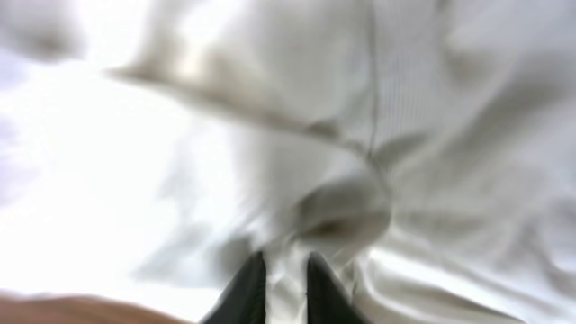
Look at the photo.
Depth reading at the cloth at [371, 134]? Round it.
4 inches
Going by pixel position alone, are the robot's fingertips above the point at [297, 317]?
yes
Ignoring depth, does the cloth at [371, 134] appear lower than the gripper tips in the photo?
no
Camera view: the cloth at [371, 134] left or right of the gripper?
right
